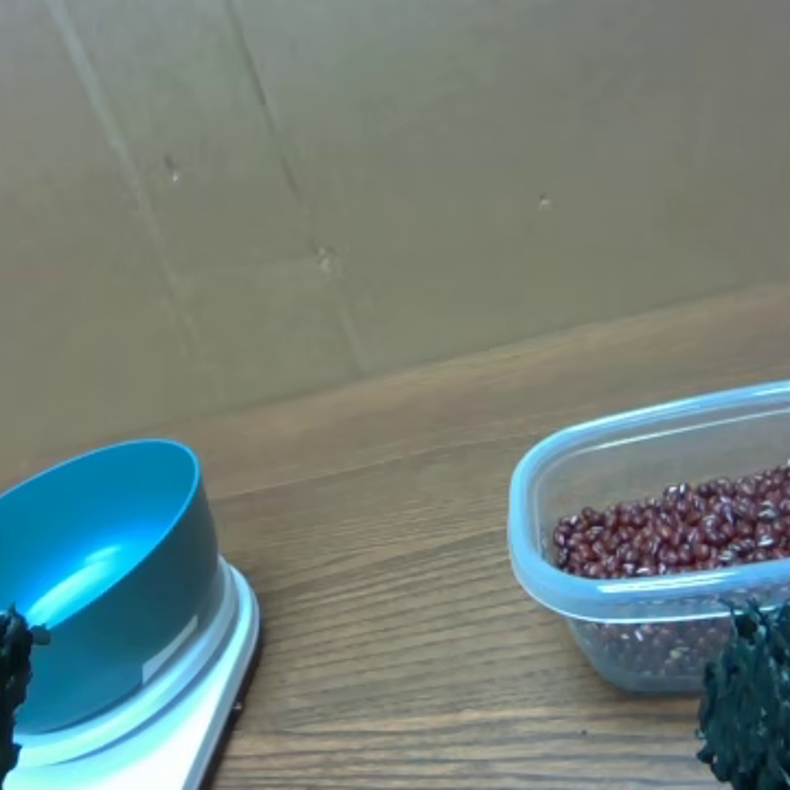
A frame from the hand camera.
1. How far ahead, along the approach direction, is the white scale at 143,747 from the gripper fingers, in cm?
approx. 14.7 centimetres
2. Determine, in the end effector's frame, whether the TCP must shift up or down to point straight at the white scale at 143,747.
down
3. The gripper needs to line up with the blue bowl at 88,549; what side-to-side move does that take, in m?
left 0.173 metres
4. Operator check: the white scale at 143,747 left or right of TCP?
left
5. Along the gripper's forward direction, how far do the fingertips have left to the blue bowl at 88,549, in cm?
approx. 27.0 centimetres
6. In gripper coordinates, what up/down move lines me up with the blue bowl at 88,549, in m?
down 0.188 metres
